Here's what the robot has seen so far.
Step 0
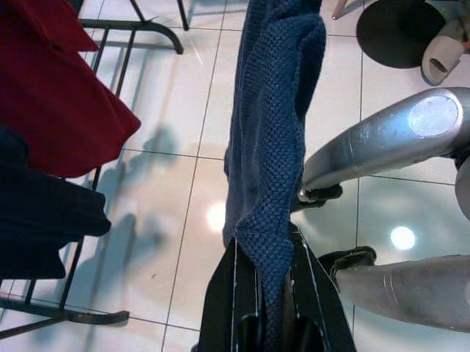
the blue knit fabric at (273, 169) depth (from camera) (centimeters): 7.6
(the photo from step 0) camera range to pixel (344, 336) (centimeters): 6.2
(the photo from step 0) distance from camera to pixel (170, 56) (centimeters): 107.8
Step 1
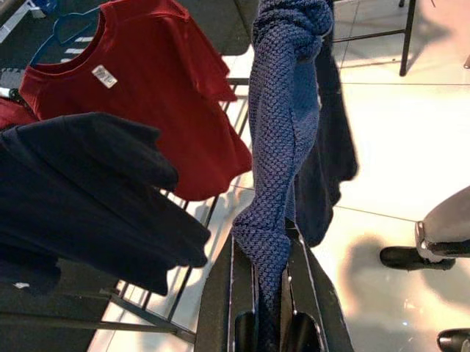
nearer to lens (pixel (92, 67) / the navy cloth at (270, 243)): navy cloth at (270, 243)
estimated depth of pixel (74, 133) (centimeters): 41.9
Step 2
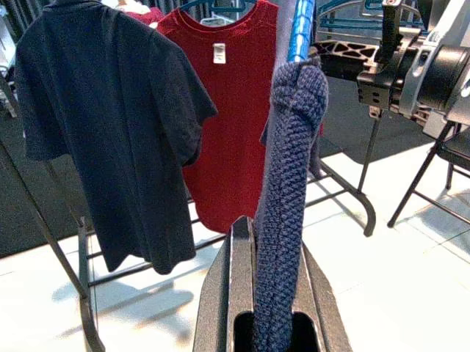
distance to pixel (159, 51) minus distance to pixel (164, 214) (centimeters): -18.3
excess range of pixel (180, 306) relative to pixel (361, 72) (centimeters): 67.4
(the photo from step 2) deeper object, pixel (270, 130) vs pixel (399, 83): pixel (399, 83)
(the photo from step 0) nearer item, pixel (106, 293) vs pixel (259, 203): pixel (259, 203)
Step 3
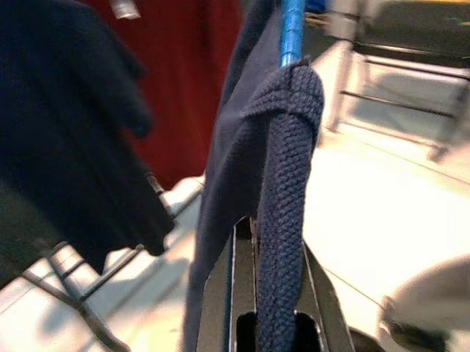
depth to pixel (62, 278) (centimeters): 84.8
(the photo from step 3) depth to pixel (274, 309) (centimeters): 6.3
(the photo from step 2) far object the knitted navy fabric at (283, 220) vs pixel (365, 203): pixel (365, 203)
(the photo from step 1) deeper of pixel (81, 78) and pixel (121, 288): pixel (121, 288)
